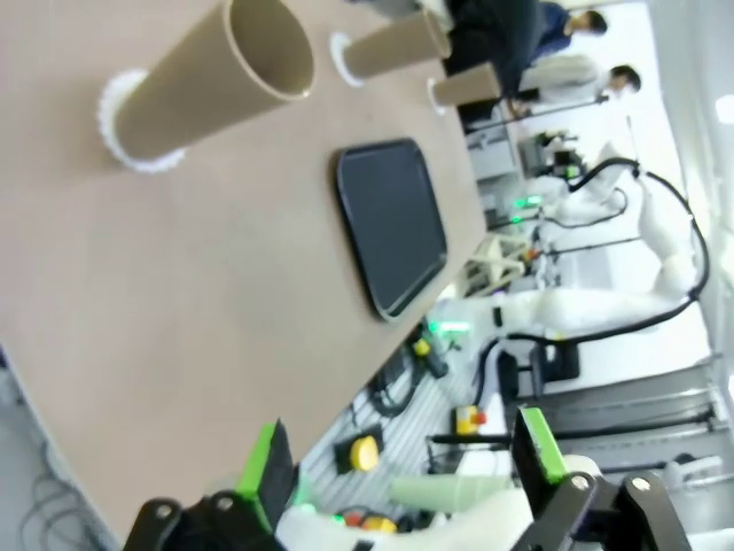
<question>What's the distance from my viewpoint to point column 720, row 254, in centimeters? Just the number.</question>
<answer>300.1</answer>
<question>Looking at this photo, what's the depth of point column 107, row 253, in centimeters? Just the number.</question>
<answer>27.4</answer>
<question>What's the spatial distance between point column 256, row 491 and point column 182, row 374, in centimeters? Just the number.</question>
<answer>26.2</answer>
<question>Which has the larger distance to the camera, point column 532, row 427 or point column 182, row 374?</question>
<answer>point column 182, row 374</answer>
<question>Is it more than 47 cm from the camera to point column 350, row 467?</question>
<answer>yes</answer>
